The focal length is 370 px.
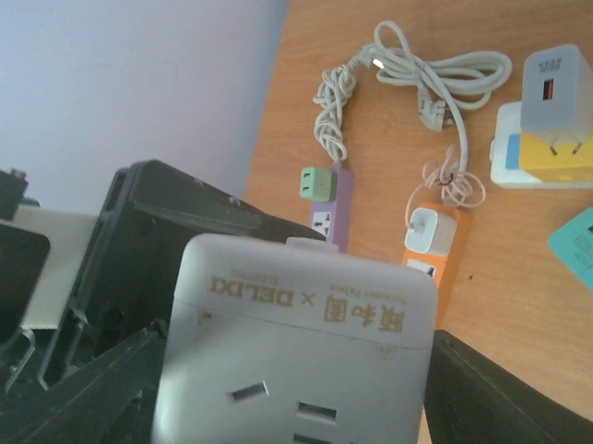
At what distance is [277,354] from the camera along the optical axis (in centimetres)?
7.4

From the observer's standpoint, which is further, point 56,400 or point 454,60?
point 454,60

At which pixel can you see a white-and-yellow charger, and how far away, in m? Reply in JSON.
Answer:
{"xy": [555, 103], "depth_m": 0.218}

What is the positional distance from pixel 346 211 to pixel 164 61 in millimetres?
425

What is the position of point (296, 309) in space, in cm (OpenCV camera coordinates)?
(0.0, 1.8, 7.5)

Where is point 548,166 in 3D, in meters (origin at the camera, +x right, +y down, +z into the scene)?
(0.185, -0.038, 0.261)

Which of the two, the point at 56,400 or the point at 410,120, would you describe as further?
the point at 410,120

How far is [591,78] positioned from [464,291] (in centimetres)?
22.3

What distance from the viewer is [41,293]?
13.4cm

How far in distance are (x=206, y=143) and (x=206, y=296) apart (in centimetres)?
67.6

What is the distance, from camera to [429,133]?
436 millimetres

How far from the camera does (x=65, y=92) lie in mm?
557

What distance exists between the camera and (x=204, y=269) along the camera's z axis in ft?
0.254

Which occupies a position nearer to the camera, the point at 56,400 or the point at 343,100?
the point at 56,400

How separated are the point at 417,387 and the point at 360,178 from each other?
447 mm

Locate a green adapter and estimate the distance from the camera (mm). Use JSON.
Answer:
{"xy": [315, 181], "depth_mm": 471}

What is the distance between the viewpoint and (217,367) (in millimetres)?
75

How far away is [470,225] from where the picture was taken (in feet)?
1.254

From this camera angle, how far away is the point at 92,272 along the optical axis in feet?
0.438
